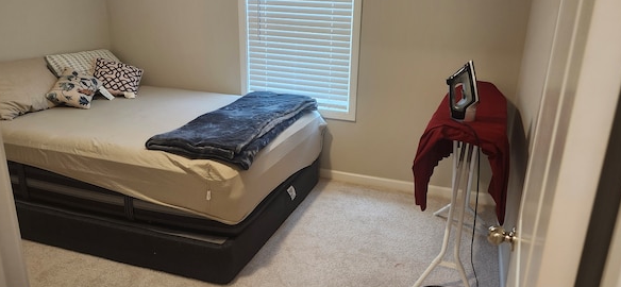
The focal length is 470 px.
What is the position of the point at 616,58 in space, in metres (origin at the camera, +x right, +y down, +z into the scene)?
(0.35, -0.10, 0.53)

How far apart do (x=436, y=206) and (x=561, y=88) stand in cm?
264

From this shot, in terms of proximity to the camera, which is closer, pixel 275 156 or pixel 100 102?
pixel 275 156

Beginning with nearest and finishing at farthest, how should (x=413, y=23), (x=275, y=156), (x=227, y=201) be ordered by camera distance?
(x=227, y=201)
(x=275, y=156)
(x=413, y=23)

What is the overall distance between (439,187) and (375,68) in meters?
0.98

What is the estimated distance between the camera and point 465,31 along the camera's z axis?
304 cm

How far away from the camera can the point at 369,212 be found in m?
3.17

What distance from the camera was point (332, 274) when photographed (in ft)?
8.11

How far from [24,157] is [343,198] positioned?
1.97 metres

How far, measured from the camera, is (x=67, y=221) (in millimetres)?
2578

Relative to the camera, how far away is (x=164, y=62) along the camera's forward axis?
3.87m

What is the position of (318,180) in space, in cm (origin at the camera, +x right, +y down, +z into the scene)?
(6, 28, 364)

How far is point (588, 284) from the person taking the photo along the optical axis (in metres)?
0.65

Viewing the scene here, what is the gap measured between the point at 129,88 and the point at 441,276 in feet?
8.48

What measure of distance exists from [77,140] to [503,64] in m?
2.57

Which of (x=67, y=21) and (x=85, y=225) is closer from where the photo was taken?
(x=85, y=225)

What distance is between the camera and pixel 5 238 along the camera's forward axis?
2.23ft

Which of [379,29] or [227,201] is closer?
[227,201]

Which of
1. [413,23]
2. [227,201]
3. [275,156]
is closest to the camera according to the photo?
[227,201]

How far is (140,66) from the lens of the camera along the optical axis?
3955 millimetres

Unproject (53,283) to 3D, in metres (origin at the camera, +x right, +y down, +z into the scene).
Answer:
(-1.27, 0.69, 2.37)

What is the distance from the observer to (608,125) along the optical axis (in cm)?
55

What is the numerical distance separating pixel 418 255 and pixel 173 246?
1.32m
